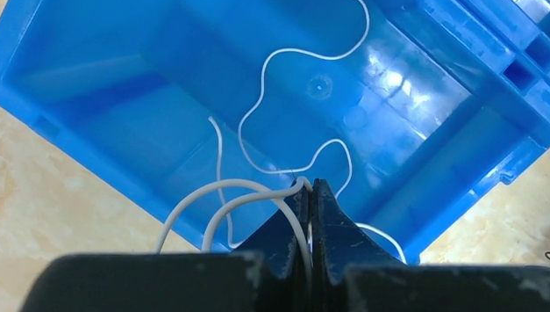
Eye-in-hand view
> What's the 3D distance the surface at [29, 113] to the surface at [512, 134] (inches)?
9.5 inches
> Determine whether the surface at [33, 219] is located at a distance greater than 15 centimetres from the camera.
yes
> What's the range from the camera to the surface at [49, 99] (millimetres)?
180 millimetres
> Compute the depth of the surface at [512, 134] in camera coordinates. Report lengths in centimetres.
20.0 centimetres
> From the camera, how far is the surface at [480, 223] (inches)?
10.7 inches
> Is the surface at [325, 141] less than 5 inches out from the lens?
no
